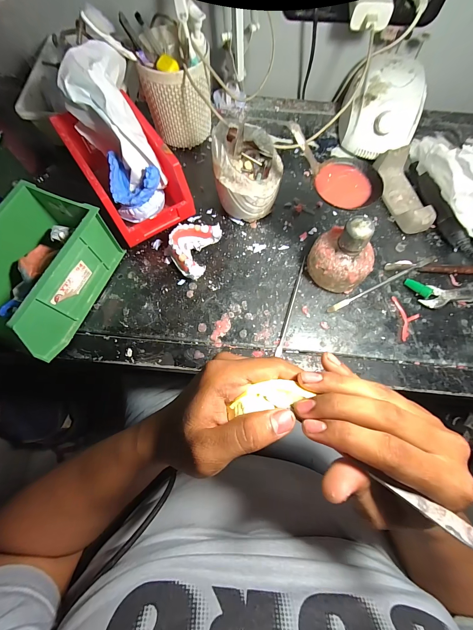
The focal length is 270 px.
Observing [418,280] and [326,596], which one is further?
[418,280]

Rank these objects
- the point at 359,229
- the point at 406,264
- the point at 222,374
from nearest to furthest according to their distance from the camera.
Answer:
1. the point at 222,374
2. the point at 359,229
3. the point at 406,264

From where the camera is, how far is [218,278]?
0.364m

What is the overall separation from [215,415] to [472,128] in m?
0.632

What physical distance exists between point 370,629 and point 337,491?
0.123 metres

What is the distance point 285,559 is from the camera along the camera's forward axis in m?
0.219

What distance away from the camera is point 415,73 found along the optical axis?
386 millimetres

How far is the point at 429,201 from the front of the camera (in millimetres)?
394

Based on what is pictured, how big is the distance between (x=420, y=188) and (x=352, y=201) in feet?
0.688

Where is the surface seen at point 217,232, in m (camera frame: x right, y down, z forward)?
(-0.026, -0.110, 0.359)

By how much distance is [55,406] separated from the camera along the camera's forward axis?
80.2 cm

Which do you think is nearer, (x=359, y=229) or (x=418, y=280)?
(x=359, y=229)

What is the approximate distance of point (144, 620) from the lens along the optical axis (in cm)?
17.4

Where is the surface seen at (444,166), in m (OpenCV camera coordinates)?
(0.260, -0.186, 0.336)

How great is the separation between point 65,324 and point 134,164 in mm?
208

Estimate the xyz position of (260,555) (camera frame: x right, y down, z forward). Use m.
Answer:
(0.020, 0.196, 0.219)

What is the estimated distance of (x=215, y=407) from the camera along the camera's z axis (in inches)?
7.51

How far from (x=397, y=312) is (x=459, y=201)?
0.495 feet

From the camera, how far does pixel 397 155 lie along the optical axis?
1.299ft

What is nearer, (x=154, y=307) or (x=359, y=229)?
(x=359, y=229)

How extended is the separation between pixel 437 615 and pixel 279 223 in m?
0.419

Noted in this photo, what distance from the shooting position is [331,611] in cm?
19.1

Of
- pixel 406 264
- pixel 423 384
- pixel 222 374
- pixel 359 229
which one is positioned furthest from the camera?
pixel 406 264
